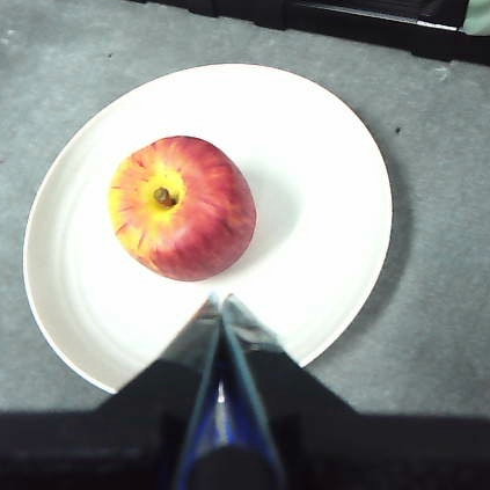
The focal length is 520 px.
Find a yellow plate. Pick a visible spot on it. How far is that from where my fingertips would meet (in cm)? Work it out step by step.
Where the fingertips would meet: pixel (221, 311), depth ~ 13.4 cm
Yellow plate: pixel (329, 212), depth ~ 27.8 cm
Forward = object depth - fingertip depth = 27.8 - 13.4 = 14.4 cm
Right of the fingertips ~ 5.7 cm
Down from the fingertips ~ -2.5 cm
Straight-line distance = sqrt(forward**2 + right**2 + down**2) = sqrt(14.4**2 + 5.7**2 + (-2.5)**2) = 15.7 cm
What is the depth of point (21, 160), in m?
0.36
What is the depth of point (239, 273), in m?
0.28
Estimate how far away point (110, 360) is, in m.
0.27
